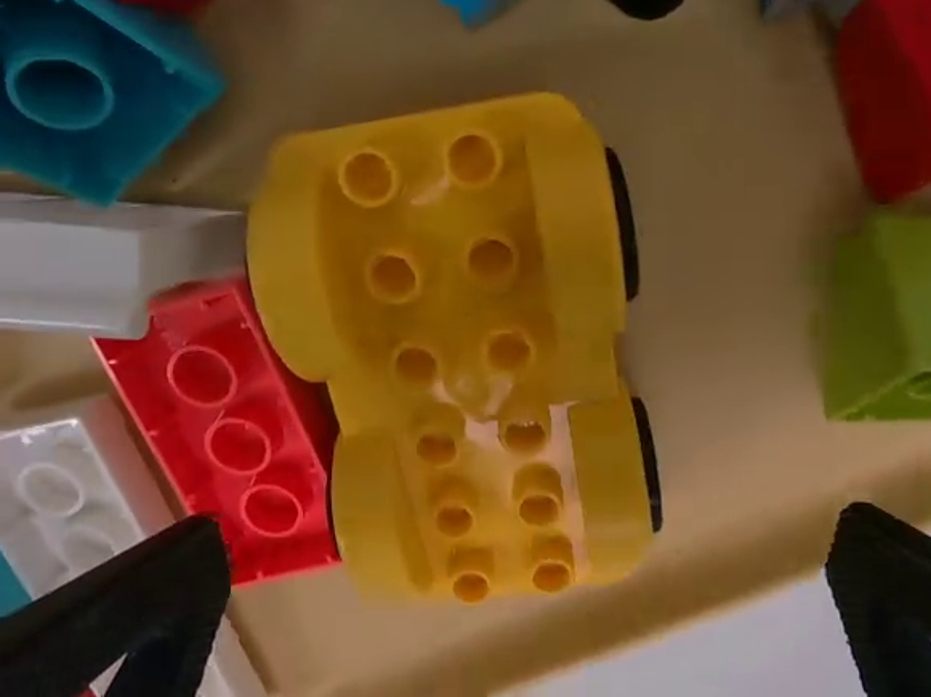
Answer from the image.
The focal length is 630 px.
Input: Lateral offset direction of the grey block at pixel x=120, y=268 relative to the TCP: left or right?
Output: That's left.
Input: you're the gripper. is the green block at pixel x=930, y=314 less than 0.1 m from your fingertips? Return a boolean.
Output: True
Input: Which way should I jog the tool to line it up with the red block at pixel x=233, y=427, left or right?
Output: left
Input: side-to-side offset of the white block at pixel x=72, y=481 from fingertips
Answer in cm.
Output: That's 9.3 cm left.
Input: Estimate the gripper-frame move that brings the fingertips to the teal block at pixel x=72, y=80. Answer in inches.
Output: Move the gripper 2.8 in left, 2.5 in up and 1.4 in forward.
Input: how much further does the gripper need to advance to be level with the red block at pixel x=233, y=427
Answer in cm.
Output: The red block at pixel x=233, y=427 is 3.3 cm ahead.
